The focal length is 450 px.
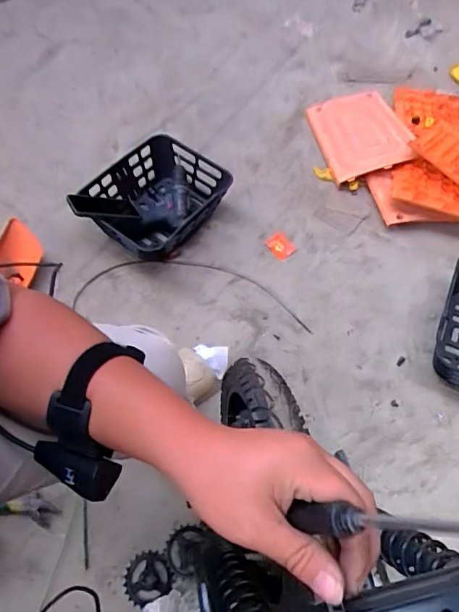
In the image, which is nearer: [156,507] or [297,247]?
[156,507]

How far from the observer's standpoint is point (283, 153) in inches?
53.11

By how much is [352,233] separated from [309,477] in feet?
3.274

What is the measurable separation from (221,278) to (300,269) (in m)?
0.195

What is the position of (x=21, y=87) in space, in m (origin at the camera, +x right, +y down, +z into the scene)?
(-0.634, -0.667, 1.385)

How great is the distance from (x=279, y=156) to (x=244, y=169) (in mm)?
117

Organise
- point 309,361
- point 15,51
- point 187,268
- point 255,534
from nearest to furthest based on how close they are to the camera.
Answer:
point 255,534
point 309,361
point 187,268
point 15,51

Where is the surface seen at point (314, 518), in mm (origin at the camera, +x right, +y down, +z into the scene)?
(50, 126, 269)

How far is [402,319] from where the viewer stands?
1034mm

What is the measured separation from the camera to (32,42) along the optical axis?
4.757 ft

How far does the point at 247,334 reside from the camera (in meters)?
1.022

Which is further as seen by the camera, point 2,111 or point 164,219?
point 2,111

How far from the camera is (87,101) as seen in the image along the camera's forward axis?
1370mm

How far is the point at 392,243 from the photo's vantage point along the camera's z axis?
117.1 centimetres

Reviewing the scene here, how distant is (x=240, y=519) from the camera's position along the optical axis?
27.2cm

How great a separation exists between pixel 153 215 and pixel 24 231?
305 millimetres

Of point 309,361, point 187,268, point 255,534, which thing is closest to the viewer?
point 255,534

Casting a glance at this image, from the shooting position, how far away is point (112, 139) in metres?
1.282

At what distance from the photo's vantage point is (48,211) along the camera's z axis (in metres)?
1.138

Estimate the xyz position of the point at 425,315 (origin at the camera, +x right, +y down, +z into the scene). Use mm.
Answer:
(453, 21, 1050)

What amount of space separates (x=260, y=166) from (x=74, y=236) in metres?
0.571

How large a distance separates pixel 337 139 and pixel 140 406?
121.9 cm

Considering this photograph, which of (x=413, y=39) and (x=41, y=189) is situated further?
(x=413, y=39)
